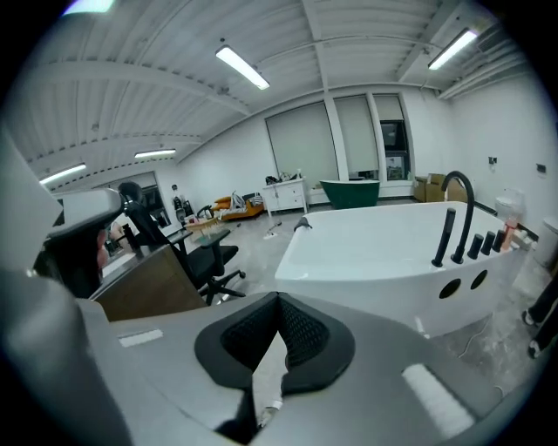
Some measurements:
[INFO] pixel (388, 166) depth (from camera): 234.6 centimetres
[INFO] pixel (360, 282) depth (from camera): 33.7 centimetres
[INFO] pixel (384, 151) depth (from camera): 215.4 centimetres
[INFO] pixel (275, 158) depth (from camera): 314.1 centimetres
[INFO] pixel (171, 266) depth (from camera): 50.8 centimetres
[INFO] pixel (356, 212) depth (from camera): 86.5 centimetres
